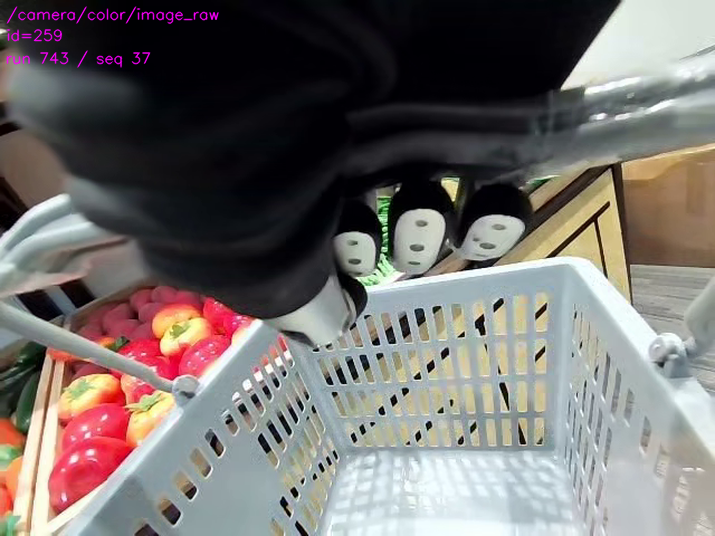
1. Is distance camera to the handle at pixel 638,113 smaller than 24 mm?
No
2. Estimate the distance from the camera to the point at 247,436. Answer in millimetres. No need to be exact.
246
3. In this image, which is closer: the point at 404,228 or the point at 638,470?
point at 404,228
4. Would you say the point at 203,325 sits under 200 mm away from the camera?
No
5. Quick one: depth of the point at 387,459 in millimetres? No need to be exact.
345
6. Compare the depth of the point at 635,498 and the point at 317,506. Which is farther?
point at 317,506
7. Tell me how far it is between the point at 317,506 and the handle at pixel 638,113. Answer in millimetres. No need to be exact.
359
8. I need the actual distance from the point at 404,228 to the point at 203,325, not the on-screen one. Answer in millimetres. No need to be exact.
448
